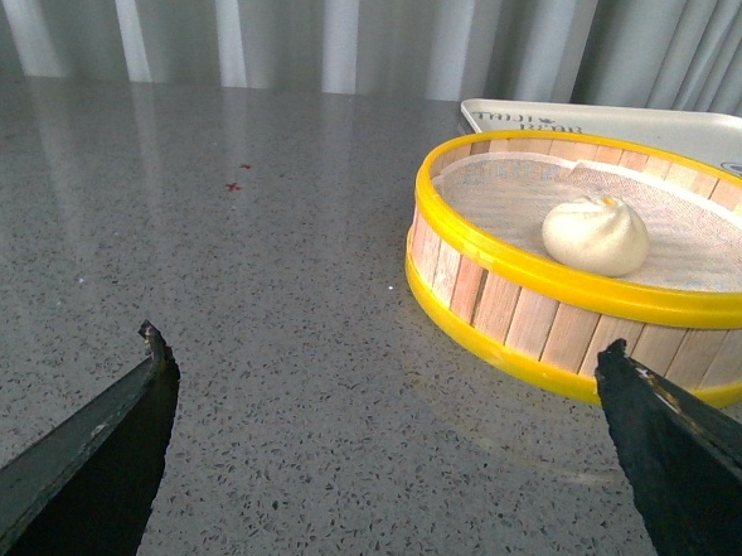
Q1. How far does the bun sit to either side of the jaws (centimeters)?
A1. 13.4 cm right

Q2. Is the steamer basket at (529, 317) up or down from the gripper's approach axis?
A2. down

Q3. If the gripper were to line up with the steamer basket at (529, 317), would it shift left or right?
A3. right

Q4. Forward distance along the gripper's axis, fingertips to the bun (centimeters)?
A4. 17.1 cm

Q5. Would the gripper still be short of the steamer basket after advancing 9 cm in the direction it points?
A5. yes

